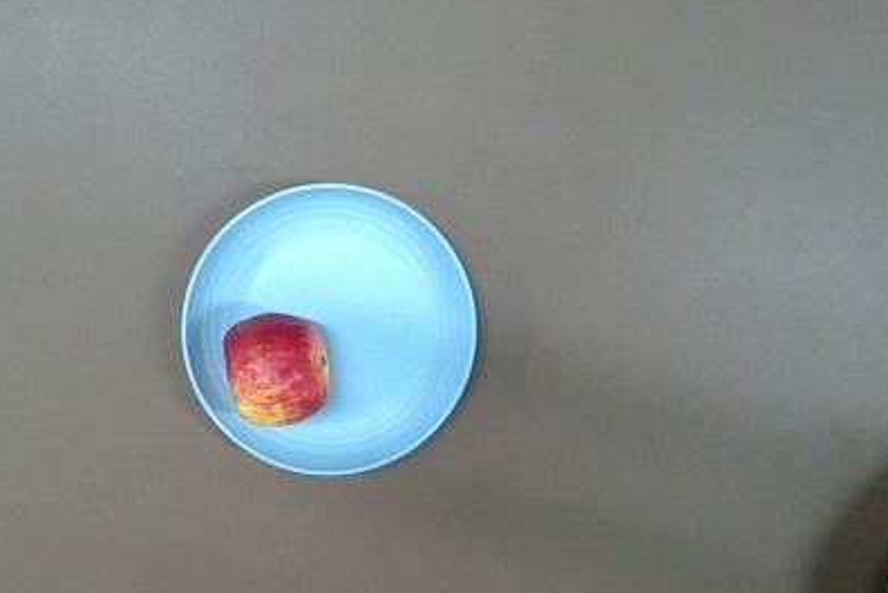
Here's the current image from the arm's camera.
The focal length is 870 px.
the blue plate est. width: 19.9cm
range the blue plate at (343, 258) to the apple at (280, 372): 10.1cm
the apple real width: 6.4cm
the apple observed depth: 54.3cm
